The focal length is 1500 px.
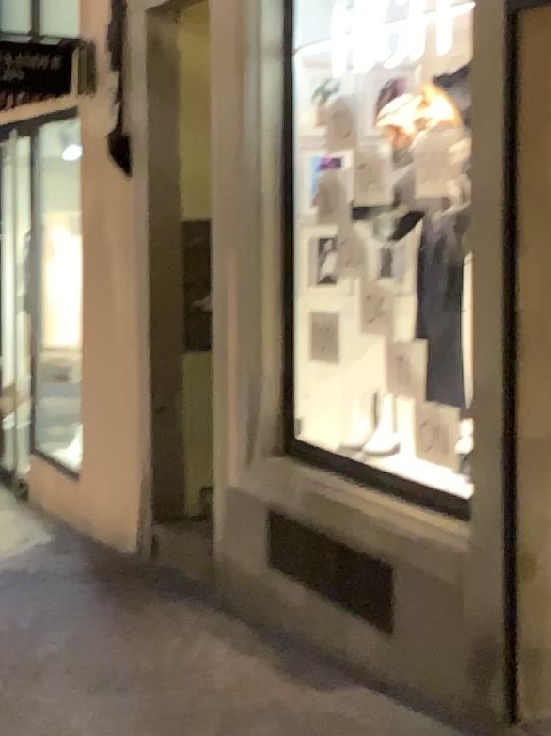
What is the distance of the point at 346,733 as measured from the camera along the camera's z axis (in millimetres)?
4531

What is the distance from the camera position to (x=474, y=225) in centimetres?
432

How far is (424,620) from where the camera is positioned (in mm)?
4879

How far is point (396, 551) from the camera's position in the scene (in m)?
5.03

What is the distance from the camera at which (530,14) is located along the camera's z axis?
4.19 meters
